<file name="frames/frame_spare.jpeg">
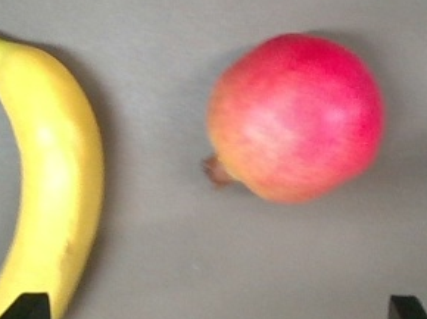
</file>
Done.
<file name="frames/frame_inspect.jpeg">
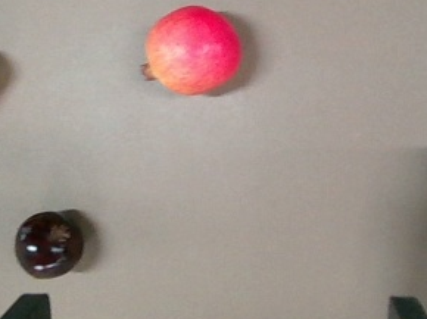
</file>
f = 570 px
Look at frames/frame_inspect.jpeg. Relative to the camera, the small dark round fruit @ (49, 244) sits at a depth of 508 mm.
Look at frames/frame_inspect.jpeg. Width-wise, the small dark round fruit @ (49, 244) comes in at 59 mm.
